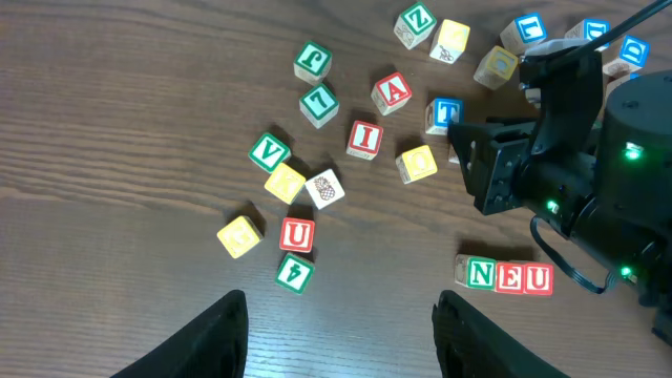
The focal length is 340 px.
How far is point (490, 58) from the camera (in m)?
0.362
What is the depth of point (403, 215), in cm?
36.8
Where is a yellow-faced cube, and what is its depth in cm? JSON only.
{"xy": [286, 182], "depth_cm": 33.2}
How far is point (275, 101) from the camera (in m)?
0.369
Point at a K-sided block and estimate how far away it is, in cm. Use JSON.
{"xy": [391, 95], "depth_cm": 34.9}
